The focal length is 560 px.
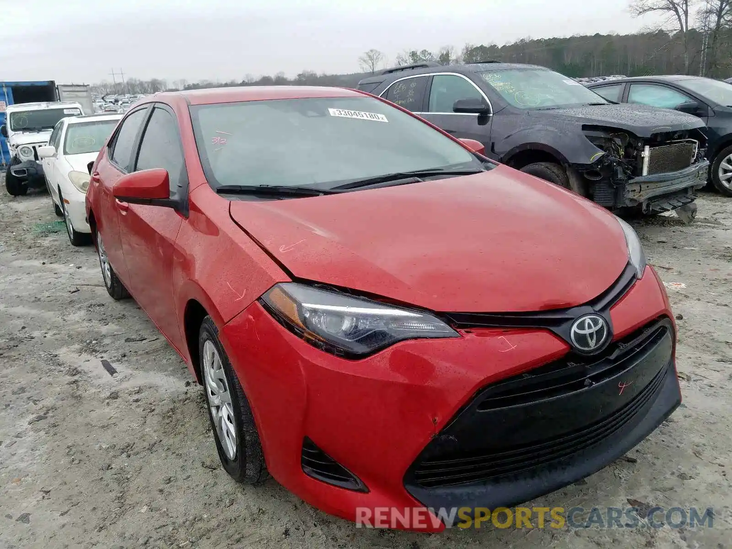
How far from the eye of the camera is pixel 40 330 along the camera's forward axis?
13.5 ft

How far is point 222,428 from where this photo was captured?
2262 millimetres

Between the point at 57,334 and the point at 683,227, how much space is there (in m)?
5.88

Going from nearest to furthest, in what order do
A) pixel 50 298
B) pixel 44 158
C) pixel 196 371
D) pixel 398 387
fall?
pixel 398 387, pixel 196 371, pixel 50 298, pixel 44 158

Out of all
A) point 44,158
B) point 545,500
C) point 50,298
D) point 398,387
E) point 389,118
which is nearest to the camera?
point 398,387

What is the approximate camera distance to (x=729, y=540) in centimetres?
186

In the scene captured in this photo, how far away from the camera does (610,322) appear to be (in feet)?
5.72

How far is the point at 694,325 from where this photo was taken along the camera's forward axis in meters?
3.48

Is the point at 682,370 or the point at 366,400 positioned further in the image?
the point at 682,370

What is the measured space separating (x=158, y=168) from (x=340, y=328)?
1.62m

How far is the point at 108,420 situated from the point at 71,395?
44 cm

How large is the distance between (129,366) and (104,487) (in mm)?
1217

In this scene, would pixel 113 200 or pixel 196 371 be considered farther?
pixel 113 200

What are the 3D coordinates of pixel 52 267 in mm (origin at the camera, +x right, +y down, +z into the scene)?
(-3252, -69, 5832)

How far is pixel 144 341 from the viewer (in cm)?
383

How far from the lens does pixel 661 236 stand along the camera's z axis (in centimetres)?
555

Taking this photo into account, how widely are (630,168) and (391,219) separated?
3664mm

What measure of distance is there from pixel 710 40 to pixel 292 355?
40.4 meters

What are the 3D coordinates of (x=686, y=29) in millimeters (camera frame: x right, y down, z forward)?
(20141, -15390, 35344)

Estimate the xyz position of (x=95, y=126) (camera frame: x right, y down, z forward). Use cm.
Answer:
(-383, -209, 797)

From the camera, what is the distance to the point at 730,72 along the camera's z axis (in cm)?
3228

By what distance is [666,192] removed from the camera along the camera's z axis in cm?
508

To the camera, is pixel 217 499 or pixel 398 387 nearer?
pixel 398 387
